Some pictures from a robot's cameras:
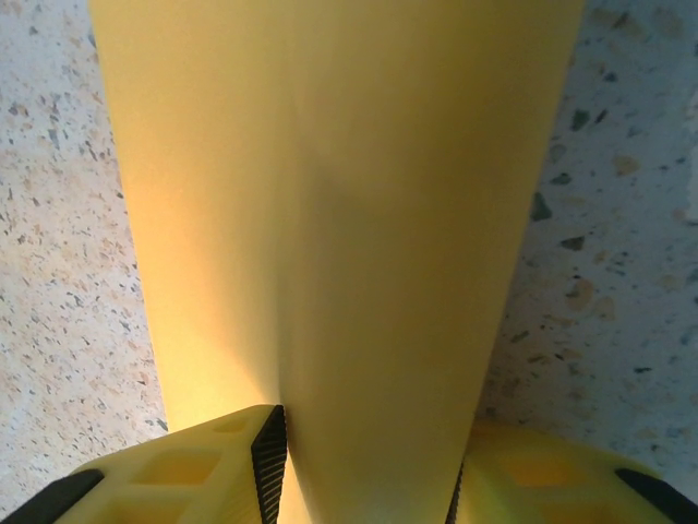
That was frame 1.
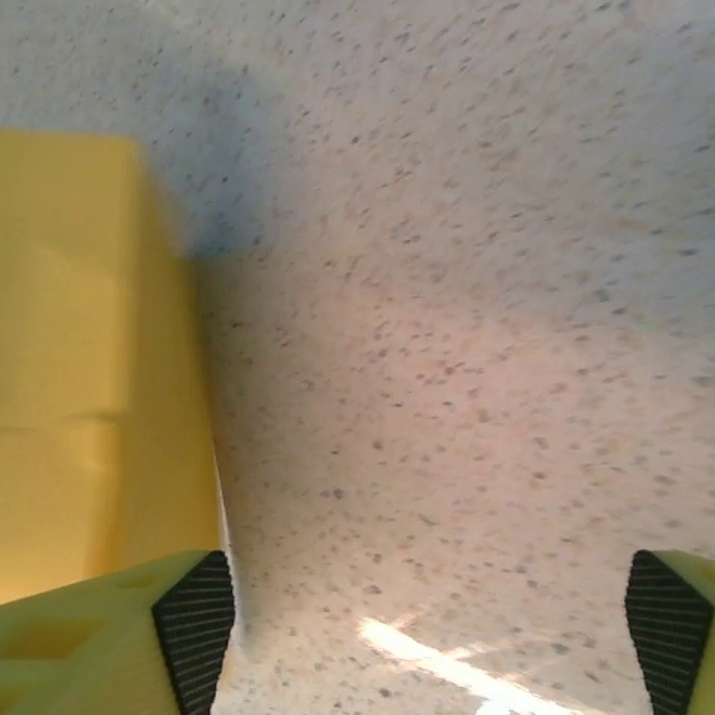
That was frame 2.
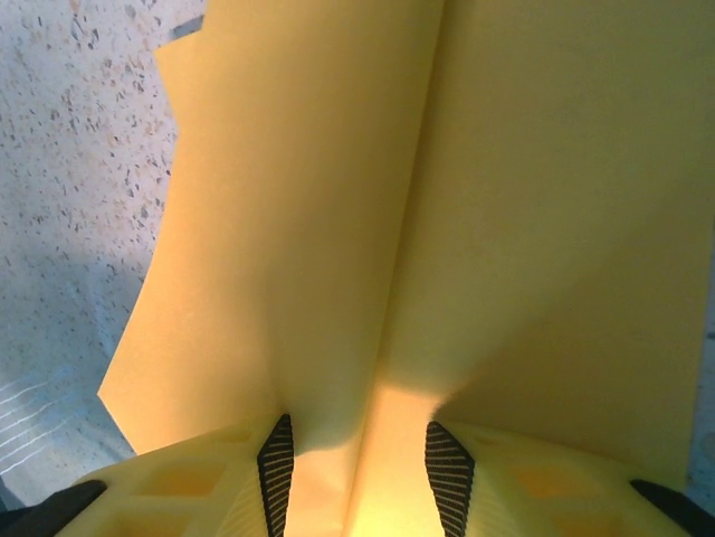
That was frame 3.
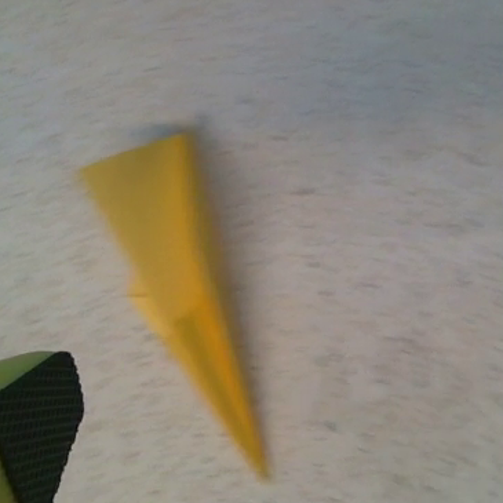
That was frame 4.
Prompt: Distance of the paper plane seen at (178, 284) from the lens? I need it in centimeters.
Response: Maybe 28 centimetres.

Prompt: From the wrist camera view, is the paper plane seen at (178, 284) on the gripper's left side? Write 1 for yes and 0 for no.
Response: 1

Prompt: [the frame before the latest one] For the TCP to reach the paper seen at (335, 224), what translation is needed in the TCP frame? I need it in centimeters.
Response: The paper seen at (335, 224) is 1 centimetre left, 4 centimetres up and 1 centimetre forward.

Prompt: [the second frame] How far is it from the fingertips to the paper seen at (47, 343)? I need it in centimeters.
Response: Roughly 15 centimetres.

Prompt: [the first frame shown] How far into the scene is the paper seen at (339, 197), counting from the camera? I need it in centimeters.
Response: That's 7 centimetres.

